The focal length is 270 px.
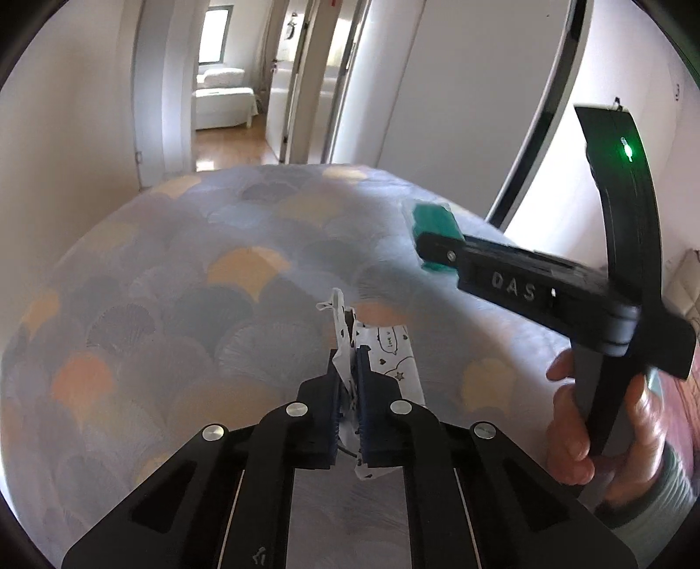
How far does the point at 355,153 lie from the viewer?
2.957 feet

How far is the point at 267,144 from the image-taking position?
99.96 inches

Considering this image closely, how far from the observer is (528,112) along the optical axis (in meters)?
0.366

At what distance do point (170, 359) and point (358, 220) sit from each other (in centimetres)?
19.7

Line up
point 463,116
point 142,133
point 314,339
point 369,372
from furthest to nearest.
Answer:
point 142,133
point 463,116
point 314,339
point 369,372

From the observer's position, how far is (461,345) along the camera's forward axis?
17.7 centimetres

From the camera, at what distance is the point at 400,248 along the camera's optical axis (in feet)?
0.766

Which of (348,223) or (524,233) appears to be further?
(524,233)

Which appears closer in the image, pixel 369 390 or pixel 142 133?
pixel 369 390

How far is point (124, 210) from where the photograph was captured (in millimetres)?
195

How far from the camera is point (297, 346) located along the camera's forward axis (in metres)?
0.150

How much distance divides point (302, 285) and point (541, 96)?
576 millimetres

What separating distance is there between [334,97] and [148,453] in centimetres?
100.9

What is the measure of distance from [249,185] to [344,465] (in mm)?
260

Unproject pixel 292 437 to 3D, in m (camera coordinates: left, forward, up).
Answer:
(0.016, 0.067, -0.042)

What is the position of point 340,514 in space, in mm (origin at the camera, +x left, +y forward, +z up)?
(4, 96, -108)

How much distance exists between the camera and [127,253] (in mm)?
163
